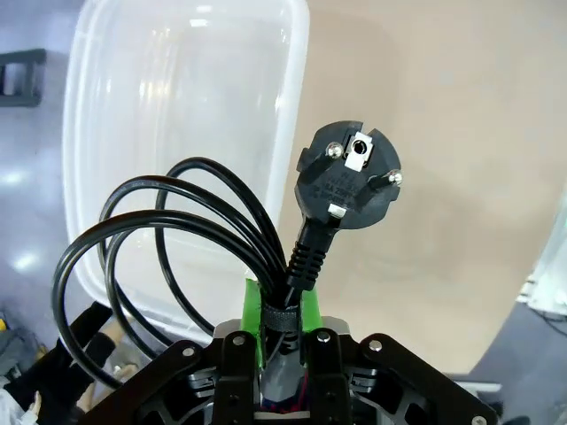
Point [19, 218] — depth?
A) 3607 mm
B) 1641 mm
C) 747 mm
B) 1641 mm
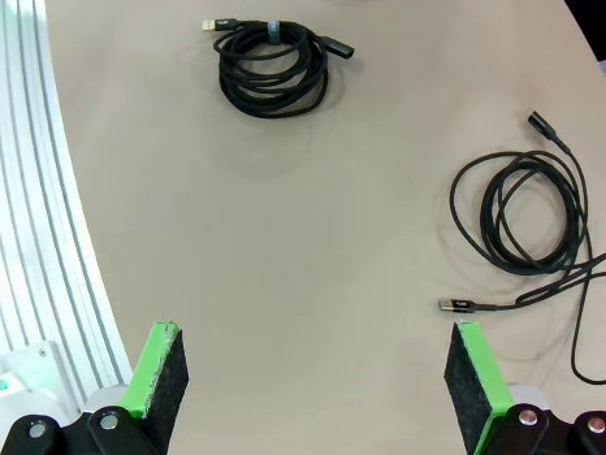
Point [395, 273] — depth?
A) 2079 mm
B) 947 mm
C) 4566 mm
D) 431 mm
D) 431 mm
